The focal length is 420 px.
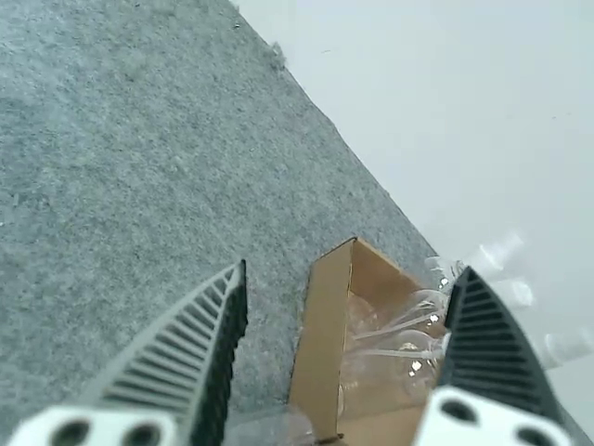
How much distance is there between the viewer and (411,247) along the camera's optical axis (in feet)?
1.409

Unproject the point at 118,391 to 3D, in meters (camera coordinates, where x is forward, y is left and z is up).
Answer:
(0.081, 0.034, -0.032)

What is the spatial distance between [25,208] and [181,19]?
8.95 inches

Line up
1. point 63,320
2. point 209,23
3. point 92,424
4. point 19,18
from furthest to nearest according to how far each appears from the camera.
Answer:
point 209,23 → point 19,18 → point 63,320 → point 92,424

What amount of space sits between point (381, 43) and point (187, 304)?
1.440ft

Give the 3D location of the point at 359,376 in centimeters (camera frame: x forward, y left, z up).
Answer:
(29.7, -4.5, -10.6)

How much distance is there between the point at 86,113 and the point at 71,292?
116mm

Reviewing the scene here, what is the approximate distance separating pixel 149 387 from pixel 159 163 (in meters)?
0.214

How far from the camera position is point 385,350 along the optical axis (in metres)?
0.317

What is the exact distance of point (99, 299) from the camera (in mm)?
215

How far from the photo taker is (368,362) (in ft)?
0.999

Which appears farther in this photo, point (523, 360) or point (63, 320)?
point (63, 320)

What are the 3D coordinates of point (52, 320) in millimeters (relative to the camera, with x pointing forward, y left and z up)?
(198, 114, -44)

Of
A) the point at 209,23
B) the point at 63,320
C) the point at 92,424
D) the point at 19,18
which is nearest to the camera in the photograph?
the point at 92,424

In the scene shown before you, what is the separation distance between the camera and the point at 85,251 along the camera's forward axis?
0.222 metres

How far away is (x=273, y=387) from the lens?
0.818 feet

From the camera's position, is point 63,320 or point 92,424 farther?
point 63,320

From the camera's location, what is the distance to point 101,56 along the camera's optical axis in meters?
0.290

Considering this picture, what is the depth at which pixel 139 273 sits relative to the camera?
233 millimetres

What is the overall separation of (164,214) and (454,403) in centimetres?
21.8

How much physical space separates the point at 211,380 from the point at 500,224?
1.505ft

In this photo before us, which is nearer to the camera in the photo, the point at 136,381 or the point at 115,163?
the point at 136,381

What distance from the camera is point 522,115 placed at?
42.2 centimetres
